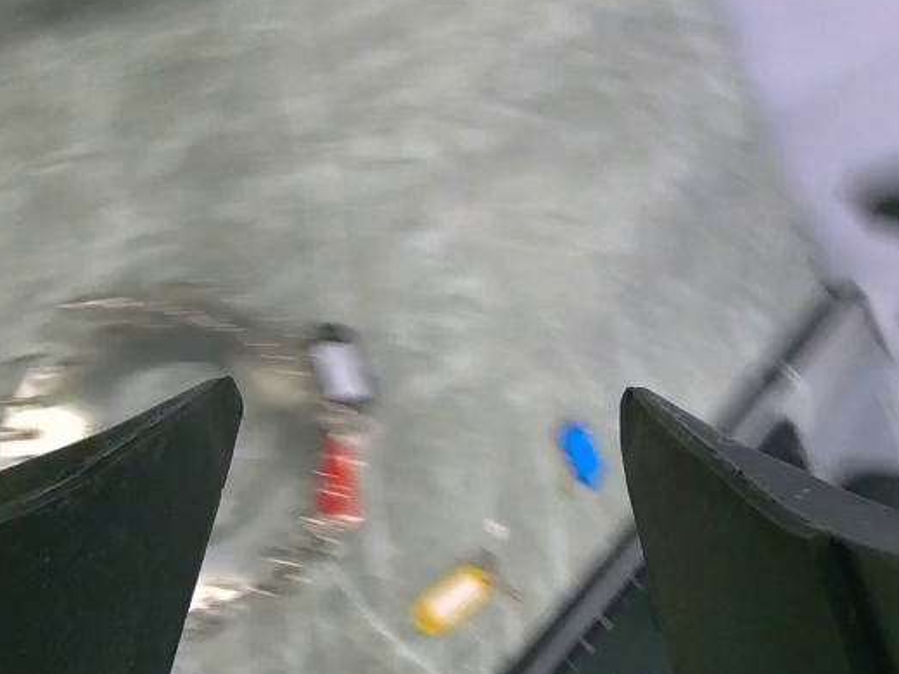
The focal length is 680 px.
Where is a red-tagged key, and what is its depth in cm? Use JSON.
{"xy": [337, 474], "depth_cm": 35.9}
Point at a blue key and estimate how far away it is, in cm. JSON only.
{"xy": [576, 439], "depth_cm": 45.0}
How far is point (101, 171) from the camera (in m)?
0.306
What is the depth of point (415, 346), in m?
0.391
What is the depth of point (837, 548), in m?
0.065
